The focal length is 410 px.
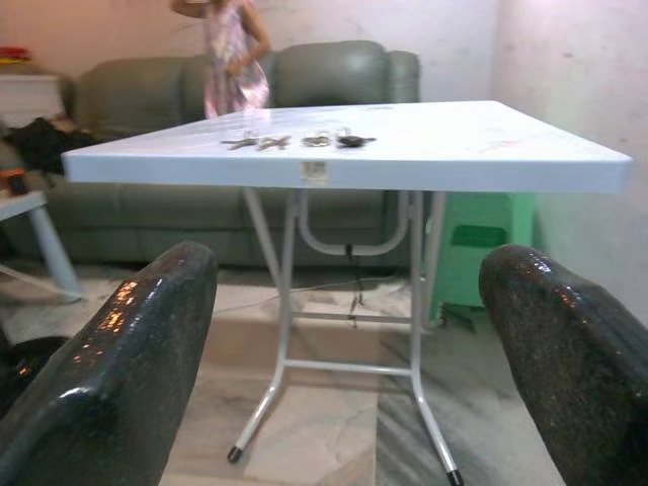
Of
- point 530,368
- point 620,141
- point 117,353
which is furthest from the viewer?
point 620,141

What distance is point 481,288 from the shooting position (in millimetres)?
107

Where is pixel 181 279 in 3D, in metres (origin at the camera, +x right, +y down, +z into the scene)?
(-0.027, 0.009, 0.080)

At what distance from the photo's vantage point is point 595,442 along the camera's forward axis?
0.07 metres

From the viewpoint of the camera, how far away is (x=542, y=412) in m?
0.08

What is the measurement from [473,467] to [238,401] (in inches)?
23.94

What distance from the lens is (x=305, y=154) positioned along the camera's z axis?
1.835 feet

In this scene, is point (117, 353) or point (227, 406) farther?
point (227, 406)

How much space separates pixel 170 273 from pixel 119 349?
0.065 feet

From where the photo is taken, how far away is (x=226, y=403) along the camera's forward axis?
112.6cm

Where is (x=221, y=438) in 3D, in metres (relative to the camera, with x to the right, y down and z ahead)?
(-0.252, 0.504, 1.019)

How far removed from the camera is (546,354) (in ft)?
0.25

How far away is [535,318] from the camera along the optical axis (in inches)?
3.13

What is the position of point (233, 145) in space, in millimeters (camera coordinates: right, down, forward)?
(-142, -141, 655)

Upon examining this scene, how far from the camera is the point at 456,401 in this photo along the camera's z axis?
108.7cm

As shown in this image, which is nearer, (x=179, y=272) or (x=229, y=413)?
(x=179, y=272)

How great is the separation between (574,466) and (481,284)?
4.5cm

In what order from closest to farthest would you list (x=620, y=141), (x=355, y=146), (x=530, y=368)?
1. (x=530, y=368)
2. (x=355, y=146)
3. (x=620, y=141)

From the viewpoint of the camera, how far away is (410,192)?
101.4cm

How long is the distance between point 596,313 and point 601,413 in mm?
15

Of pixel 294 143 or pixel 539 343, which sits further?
pixel 294 143

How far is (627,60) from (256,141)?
2.777 ft

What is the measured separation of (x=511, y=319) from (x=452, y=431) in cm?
106.0
